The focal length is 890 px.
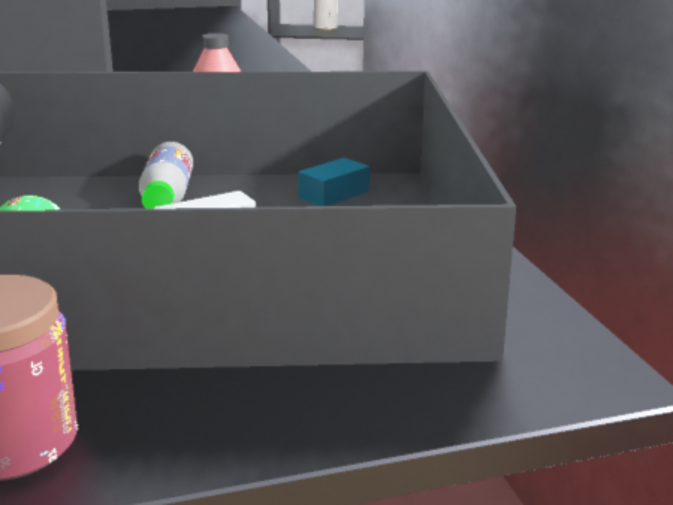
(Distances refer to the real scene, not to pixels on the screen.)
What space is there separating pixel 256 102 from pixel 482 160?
353 millimetres

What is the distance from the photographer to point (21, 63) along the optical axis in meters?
1.315

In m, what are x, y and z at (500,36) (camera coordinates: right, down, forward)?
(0.282, -0.371, 1.508)

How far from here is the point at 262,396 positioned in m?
0.605

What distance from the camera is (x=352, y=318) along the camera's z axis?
62.7cm

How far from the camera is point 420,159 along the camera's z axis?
99.8 cm

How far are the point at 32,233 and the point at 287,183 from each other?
16.40 inches

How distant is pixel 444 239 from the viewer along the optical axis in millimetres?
605

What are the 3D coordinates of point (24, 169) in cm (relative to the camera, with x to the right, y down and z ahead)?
(-34.4, -9.2, 98.0)

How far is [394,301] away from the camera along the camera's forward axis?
0.623 metres

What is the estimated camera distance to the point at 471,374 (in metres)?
0.632

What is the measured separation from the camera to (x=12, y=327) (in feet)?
1.606

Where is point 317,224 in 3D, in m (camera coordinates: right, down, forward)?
(-0.012, -0.019, 0.596)

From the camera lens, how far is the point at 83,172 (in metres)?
0.985
